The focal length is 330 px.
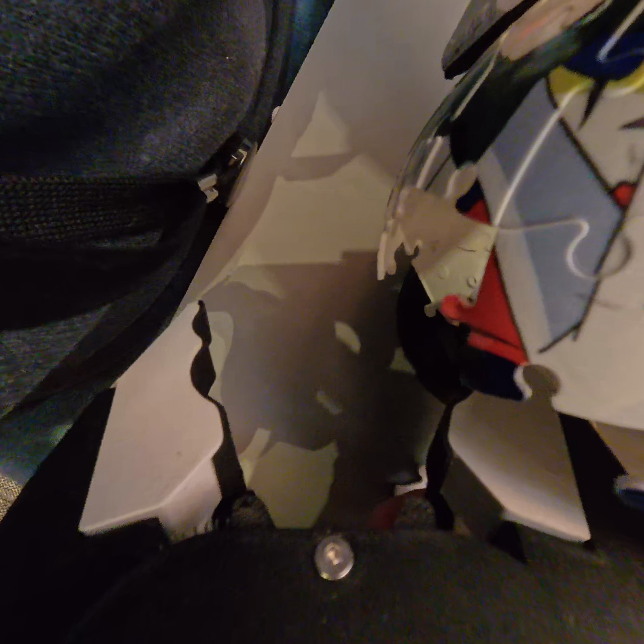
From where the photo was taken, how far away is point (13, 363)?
8.4cm

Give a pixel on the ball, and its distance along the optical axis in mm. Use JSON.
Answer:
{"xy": [594, 259], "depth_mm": 42}

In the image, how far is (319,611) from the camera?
0.04 m

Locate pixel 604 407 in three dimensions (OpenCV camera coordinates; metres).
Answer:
(0.040, 0.012, 0.044)

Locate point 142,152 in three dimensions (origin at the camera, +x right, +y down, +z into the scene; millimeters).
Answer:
(-48, -46, 92)

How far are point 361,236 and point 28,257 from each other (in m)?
0.12

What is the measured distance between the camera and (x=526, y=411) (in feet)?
0.25

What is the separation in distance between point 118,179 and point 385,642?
0.359ft

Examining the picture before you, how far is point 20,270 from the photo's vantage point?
7.5 centimetres

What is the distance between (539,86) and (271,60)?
6.75 inches

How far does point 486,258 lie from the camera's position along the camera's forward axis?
5.3 cm

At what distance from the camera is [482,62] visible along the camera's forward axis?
6.9 cm

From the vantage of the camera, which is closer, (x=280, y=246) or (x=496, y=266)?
(x=496, y=266)

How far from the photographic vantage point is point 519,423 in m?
0.07

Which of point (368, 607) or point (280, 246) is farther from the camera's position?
point (280, 246)

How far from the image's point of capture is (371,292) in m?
0.15

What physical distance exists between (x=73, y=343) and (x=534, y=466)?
5.19 inches

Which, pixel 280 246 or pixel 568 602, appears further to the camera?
pixel 280 246
